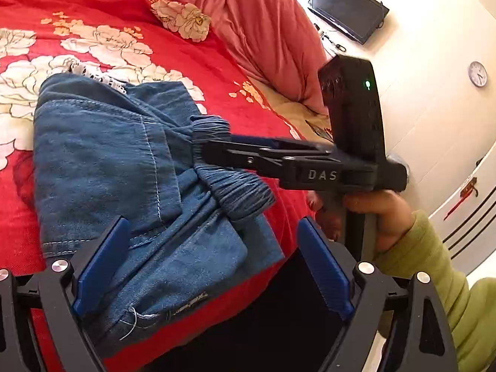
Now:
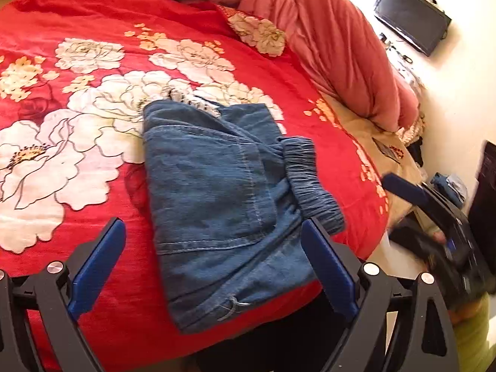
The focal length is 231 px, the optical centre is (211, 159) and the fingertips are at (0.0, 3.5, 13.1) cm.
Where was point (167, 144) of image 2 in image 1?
[56, 120]
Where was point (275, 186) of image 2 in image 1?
[182, 173]
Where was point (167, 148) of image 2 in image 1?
[56, 125]
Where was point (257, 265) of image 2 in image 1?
[161, 264]
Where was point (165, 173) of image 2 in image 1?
[50, 154]
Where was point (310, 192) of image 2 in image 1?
[225, 179]
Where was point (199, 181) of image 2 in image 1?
[91, 164]
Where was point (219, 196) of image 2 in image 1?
[114, 183]
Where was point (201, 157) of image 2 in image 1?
[95, 135]
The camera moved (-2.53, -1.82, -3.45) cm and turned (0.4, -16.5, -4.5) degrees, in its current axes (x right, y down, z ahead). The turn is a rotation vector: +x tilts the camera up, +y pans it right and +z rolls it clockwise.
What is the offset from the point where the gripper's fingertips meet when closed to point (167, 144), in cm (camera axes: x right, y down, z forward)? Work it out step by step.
In image 1: (56, 120)
Lens distortion: too large to triangulate
Estimated depth ≈ 17.4 cm
Right of the camera = (x - centre x) * depth / focal length = (167 - 211) * 17.4 / 231 = -3.3 cm
Down from the camera = (y - centre y) * depth / focal length = (144 - 159) * 17.4 / 231 = -1.1 cm
From the fingertips = (right, down, depth) - fingertips = (-3.3, -1.1, 17.4) - (0.0, 3.5, 13.1) = (-3.3, -4.6, 4.3) cm
Would closing now pinch that exact spot? no
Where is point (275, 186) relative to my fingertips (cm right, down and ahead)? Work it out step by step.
In image 1: (182, 173)
Lens distortion: too large to triangulate
Estimated depth ≈ 18.6 cm
Right of the camera ≈ 5.3 cm
Down from the camera ≈ 2.3 cm
From the fingertips = (right, down, depth) - fingertips = (5.3, 2.3, 18.6) - (0.0, 3.5, 13.1) = (5.3, -1.2, 5.5) cm
Would closing now pinch that exact spot? no
